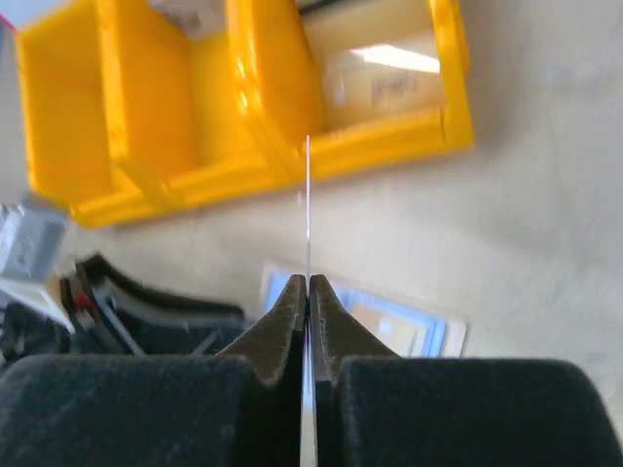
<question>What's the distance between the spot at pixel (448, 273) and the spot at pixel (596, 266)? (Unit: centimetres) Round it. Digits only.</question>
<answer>8</answer>
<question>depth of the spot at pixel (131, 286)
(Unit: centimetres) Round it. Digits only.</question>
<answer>30</answer>
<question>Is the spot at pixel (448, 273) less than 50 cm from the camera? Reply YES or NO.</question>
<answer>YES</answer>
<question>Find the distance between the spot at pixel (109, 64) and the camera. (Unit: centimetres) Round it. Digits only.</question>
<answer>31</answer>
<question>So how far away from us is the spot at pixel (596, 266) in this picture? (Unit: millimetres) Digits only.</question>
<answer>240</answer>
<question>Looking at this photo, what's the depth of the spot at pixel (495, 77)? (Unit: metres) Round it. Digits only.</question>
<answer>0.26</answer>
